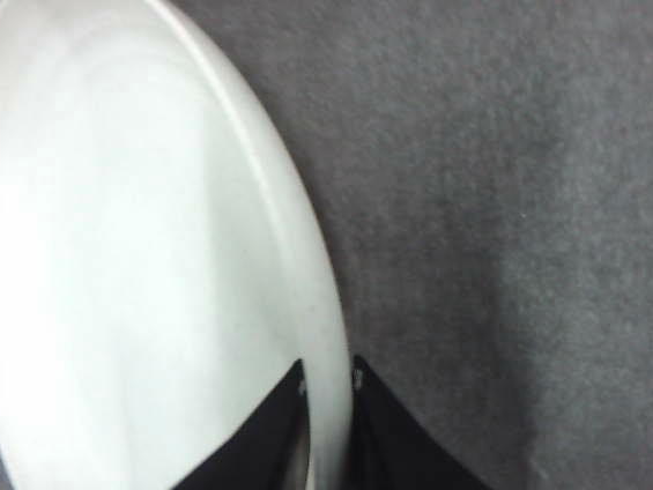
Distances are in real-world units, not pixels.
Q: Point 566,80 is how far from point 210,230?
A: 4.2 inches.
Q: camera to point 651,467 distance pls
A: 4.8 inches.
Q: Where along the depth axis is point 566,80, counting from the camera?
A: 4.7 inches.
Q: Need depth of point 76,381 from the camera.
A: 8.6 inches.
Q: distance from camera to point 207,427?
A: 7.0 inches.
